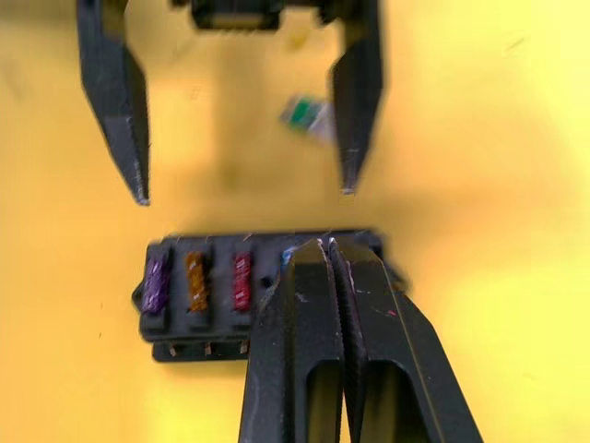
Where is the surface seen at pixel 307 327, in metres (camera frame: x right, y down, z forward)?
(0.002, 0.019, 0.062)

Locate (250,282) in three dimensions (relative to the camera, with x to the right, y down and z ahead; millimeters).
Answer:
(-16, 22, 127)

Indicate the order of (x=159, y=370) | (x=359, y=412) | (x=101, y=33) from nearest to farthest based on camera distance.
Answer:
(x=359, y=412) → (x=101, y=33) → (x=159, y=370)

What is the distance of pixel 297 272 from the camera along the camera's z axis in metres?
0.074

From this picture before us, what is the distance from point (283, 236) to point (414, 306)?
0.238 feet

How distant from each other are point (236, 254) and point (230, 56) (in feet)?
0.393

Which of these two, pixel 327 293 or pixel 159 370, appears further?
pixel 159 370

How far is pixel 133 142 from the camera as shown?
11.5 cm

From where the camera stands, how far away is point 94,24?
10.9cm

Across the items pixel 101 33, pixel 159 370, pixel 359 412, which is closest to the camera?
pixel 359 412

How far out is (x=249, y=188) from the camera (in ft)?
0.554

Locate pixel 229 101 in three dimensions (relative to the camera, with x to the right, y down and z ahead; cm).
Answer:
(-3.4, -6.0, 18.5)

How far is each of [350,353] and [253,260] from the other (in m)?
0.071

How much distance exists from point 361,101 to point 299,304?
3.32 inches

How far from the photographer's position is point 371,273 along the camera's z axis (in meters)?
0.075

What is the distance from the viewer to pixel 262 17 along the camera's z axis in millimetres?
133

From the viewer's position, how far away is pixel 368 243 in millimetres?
133

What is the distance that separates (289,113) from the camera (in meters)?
0.182

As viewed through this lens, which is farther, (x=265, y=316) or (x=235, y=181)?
(x=235, y=181)

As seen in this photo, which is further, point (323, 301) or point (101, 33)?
point (101, 33)

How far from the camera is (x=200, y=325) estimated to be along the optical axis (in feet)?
0.394

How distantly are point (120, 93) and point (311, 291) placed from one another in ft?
0.292

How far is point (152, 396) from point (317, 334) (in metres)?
0.109
